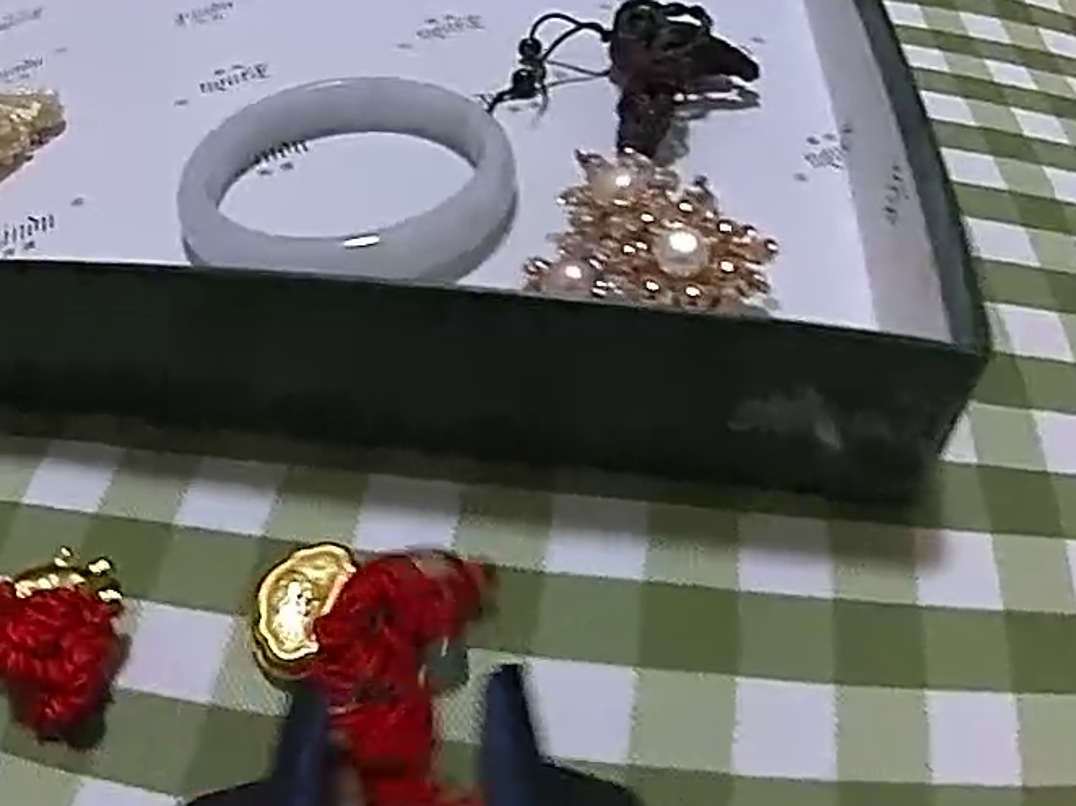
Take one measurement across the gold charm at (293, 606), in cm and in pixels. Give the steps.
Physical span ≈ 2.1 cm
Opposite edges: (264, 669), (324, 543)
Apparent span = √((324 − 264)² + (669 − 543)²) = 140 px
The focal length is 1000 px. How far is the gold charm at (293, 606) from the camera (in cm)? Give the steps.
Depth = focal length × physical span ÷ apparent span = 1000 × 2.1 ÷ 140 = 15.0 cm
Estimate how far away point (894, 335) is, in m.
0.118
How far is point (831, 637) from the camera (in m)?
0.132
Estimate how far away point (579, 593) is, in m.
0.141
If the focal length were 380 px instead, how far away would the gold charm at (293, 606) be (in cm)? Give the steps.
Depth = focal length × physical span ÷ apparent span = 380 × 2.1 ÷ 140 = 5.7 cm
